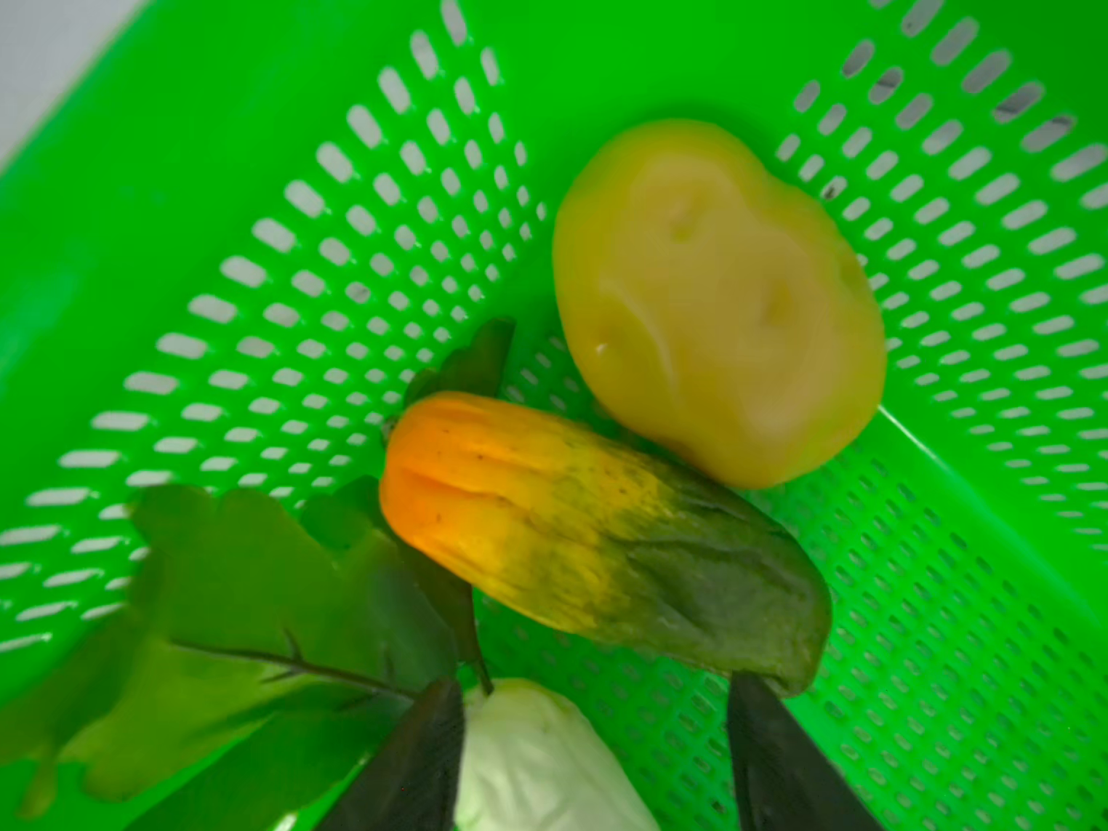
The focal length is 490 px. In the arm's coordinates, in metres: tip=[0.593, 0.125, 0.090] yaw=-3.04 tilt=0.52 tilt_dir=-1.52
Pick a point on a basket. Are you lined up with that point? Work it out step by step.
Basket: at (272, 213)
Going straight down, the gripper lands at: (578, 598)
Gap right in the picture ≈ -0.054 m
Gap up in the picture ≈ 0.083 m
Picture right, in the arm's axes = (cos(yaw), sin(yaw)) = (cos(-3.04), sin(-3.04)) = (-0.995, -0.101)
Picture up, in the arm's axes = (-sin(yaw), cos(yaw)) = (0.101, -0.995)
Move = gap right · picture right + gap up · picture up = -0.054 · (-0.995, -0.101) + 0.083 · (0.101, -0.995) = (0.062, -0.077) m
New position = tip + move = (0.593, 0.125) + (0.062, -0.077) = (0.655, 0.048) m
Distance to move = √(0.062² + (-0.077)²) = 0.099 m
Lined up (within 0.02 m)? 0.099 ≥ 0.02, so no
